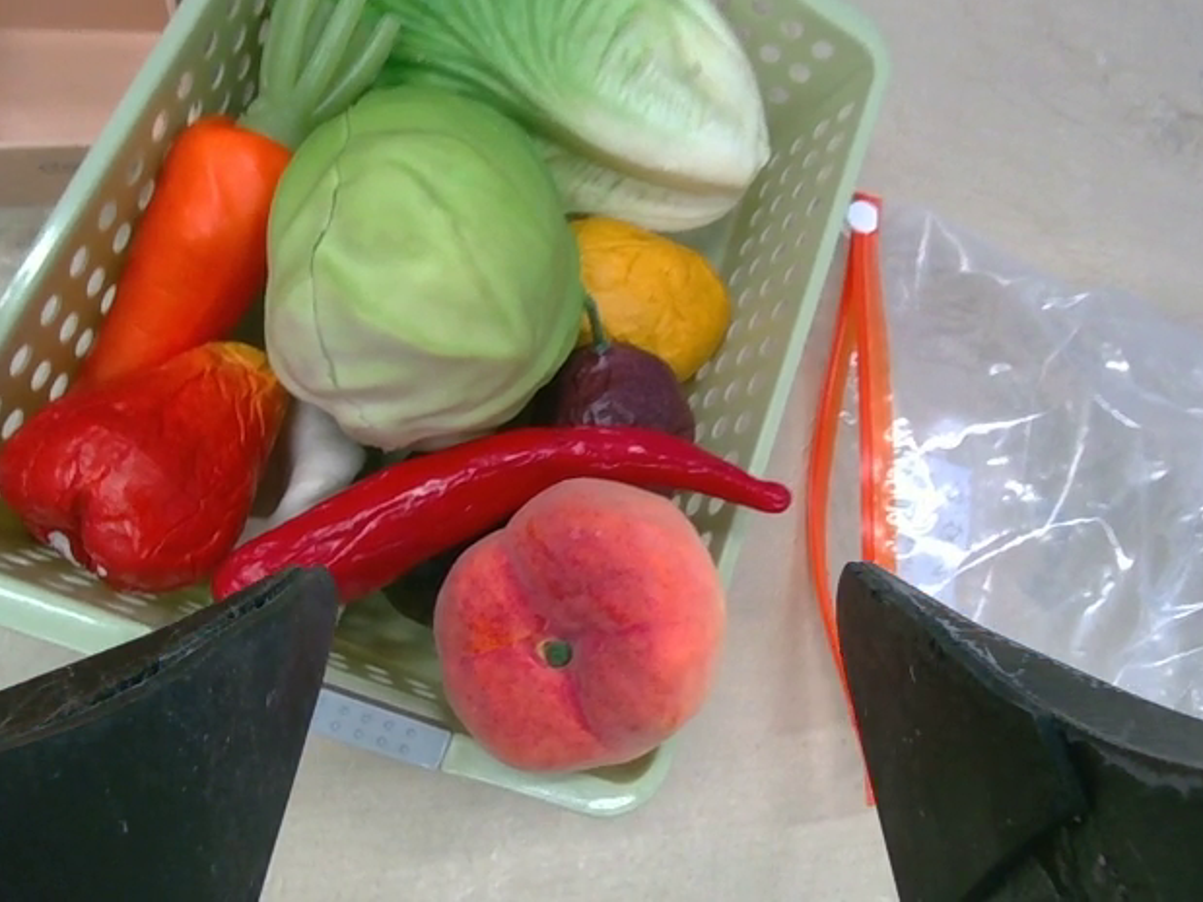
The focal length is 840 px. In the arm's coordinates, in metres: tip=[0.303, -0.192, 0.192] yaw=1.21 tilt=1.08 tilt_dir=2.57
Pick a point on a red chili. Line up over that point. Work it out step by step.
Red chili: at (440, 498)
Going straight down, the gripper lands at: (494, 588)
Offset right in the image ≈ -0.011 m
Offset up in the image ≈ 0.025 m
Image right, in the arm's axes = (cos(yaw), sin(yaw)) = (cos(1.21), sin(1.21)) = (0.353, 0.936)
Image up, in the arm's axes = (-sin(yaw), cos(yaw)) = (-0.936, 0.353)
Move = offset right × image right + offset up × image up = -0.011 × (0.353, 0.936) + 0.025 × (-0.936, 0.353) = (-0.027, -0.001) m
New position = tip + move = (0.303, -0.192) + (-0.027, -0.001) = (0.276, -0.193) m
Length of the move = √((-0.027)² + (-0.001)²) = 0.027 m
Lined up before moving (within 0.02 m)? 0.027 ≥ 0.02, so no
